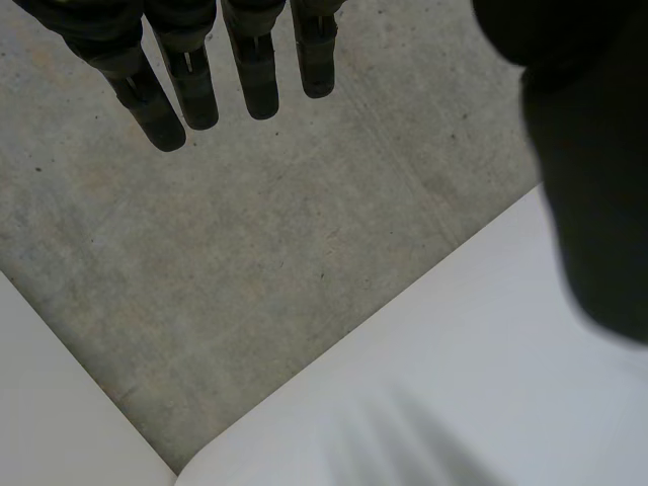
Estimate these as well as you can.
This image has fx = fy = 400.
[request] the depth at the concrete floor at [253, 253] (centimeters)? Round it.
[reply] 61 cm.
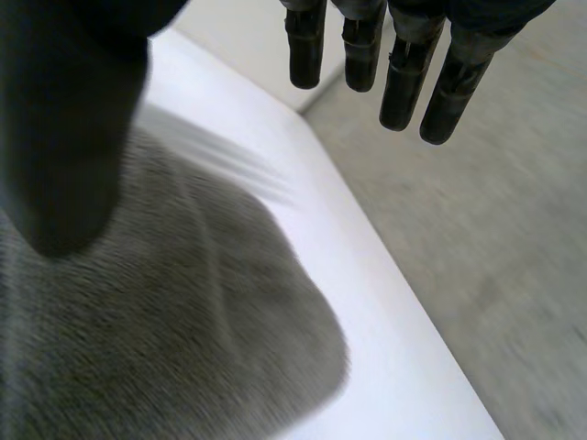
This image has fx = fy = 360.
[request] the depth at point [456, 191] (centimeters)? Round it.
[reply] 64 cm.
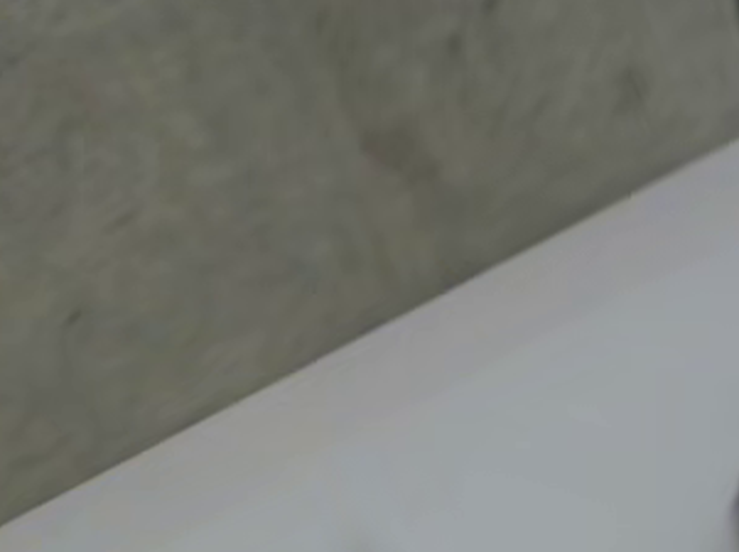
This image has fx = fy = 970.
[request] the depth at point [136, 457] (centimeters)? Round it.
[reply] 62 cm.
